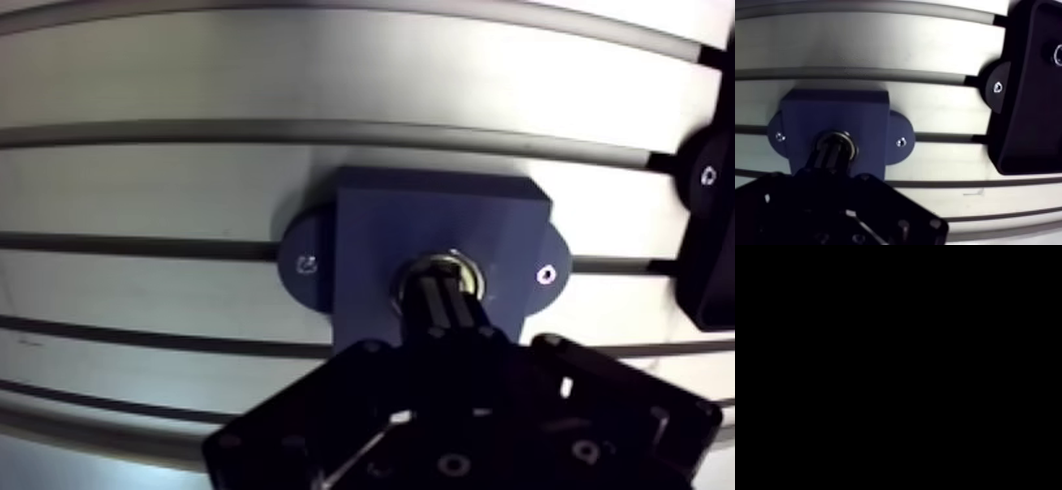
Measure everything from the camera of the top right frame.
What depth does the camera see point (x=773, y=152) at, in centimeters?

20.1

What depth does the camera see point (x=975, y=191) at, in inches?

9.2

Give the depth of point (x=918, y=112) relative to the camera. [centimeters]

19.3

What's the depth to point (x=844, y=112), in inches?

6.6

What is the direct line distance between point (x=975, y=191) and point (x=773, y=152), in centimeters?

19.5

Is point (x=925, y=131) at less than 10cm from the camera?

no

